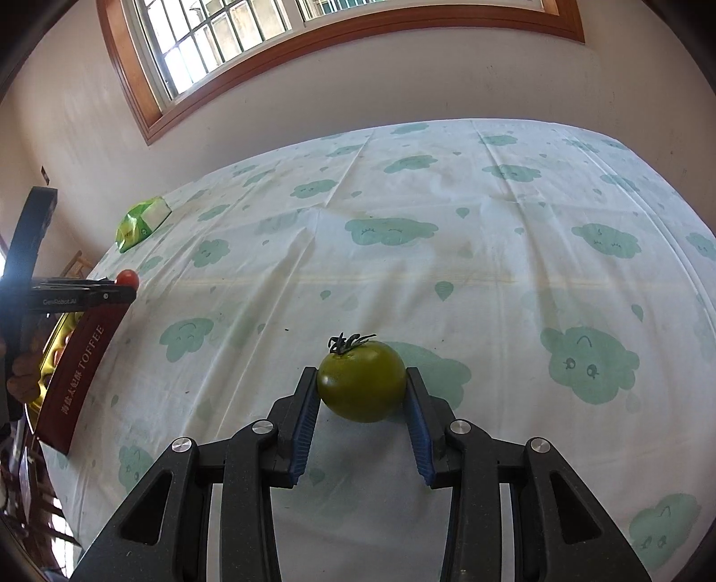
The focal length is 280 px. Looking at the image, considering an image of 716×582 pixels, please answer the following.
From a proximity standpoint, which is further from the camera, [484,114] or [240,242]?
[484,114]

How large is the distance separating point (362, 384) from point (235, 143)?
0.953 m

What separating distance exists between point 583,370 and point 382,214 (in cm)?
19.3

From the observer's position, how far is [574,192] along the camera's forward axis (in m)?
0.192

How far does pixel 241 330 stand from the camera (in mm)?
181

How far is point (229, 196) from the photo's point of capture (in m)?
0.401

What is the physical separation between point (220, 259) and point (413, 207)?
0.651 feet

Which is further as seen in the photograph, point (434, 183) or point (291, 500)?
point (434, 183)

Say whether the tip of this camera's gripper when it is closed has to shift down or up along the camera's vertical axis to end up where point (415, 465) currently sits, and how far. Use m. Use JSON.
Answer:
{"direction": "down", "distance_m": 0.033}

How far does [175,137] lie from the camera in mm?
740

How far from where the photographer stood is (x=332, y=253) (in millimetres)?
211

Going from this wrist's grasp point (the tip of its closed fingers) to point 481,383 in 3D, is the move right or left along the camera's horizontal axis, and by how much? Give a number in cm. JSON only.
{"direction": "right", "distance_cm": 5.7}

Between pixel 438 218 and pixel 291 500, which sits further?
pixel 438 218

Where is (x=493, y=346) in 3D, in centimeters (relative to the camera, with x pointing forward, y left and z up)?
(12.8, -6.9, -2.2)

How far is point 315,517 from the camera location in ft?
0.306

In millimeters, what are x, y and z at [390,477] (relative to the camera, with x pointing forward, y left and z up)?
(101, -14, -74)

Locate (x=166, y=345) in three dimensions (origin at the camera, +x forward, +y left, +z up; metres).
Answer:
(0.196, 0.168, -0.036)

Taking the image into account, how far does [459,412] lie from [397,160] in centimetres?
30.4

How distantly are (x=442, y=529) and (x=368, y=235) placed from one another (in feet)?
0.652

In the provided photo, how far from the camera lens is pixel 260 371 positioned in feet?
0.507

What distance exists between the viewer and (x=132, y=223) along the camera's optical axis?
41.5 centimetres

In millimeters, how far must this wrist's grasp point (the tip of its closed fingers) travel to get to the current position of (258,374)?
65

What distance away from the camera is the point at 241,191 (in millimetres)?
393

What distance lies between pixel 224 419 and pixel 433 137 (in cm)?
42.7

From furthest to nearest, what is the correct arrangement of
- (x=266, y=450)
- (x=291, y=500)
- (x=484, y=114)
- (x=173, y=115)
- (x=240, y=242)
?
(x=173, y=115) > (x=484, y=114) > (x=240, y=242) > (x=291, y=500) > (x=266, y=450)

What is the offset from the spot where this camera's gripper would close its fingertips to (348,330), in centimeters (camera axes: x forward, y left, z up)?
(3.0, 0.7, 2.1)

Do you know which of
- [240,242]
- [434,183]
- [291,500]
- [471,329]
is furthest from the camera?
[240,242]
